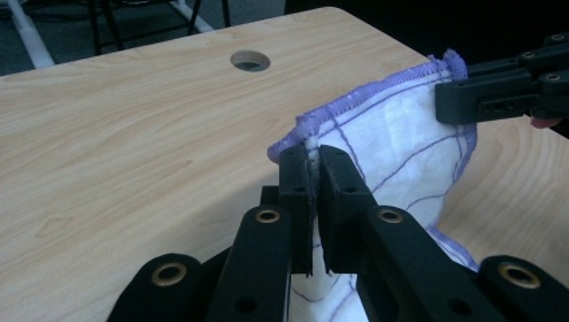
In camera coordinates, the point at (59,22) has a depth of 140.2 cm.
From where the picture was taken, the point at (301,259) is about 8.2 cm away.
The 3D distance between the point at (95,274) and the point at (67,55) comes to 144.5 cm.
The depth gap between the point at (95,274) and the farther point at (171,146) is 7.4 cm.
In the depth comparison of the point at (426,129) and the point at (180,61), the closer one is the point at (426,129).
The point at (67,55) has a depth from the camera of 124.7 cm.
